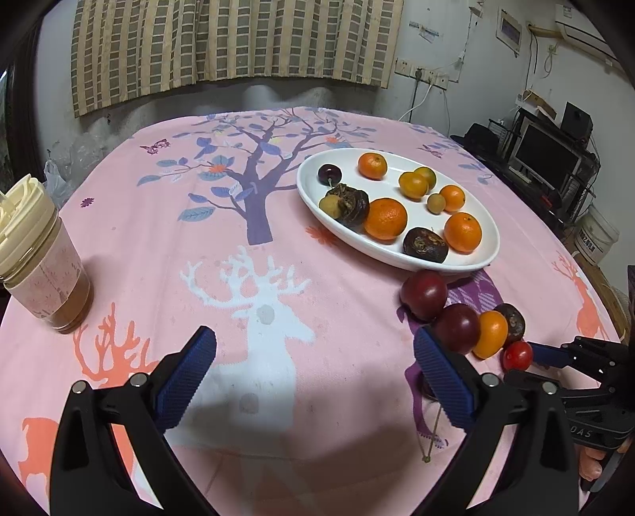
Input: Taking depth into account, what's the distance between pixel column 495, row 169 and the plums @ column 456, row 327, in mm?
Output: 1176
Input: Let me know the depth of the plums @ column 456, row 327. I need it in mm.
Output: 143
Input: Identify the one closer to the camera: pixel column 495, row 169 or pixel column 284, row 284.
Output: pixel column 284, row 284
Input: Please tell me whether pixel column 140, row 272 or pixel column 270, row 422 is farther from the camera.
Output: pixel column 140, row 272
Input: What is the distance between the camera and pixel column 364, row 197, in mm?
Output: 218
